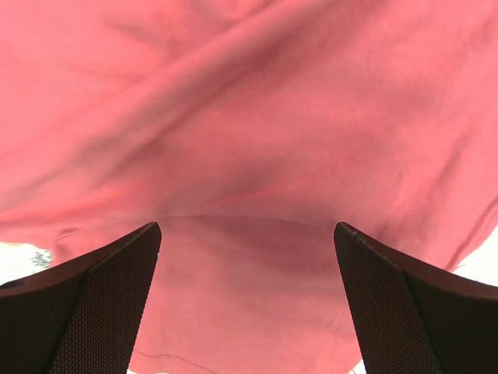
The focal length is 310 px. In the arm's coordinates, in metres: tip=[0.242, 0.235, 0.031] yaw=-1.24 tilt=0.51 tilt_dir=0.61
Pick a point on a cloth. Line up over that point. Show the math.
Cloth: pixel (246, 125)
Where the gripper would land: (251, 214)
Gap right in the picture ≈ -0.003 m
Gap up in the picture ≈ 0.047 m
Picture right, in the arm's axes = (cos(yaw), sin(yaw)) = (cos(-1.24), sin(-1.24)) = (0.325, -0.946)
Picture up, in the arm's axes = (-sin(yaw), cos(yaw)) = (0.946, 0.325)
Move = gap right × picture right + gap up × picture up = -0.003 × (0.325, -0.946) + 0.047 × (0.946, 0.325) = (0.043, 0.018) m
Target = tip + move = (0.242, 0.235) + (0.043, 0.018) = (0.285, 0.253) m
Length of the move = √(0.043² + 0.018²) = 0.047 m
Lined up to begin with (within 0.02 m)? 0.047 ≥ 0.02, so no
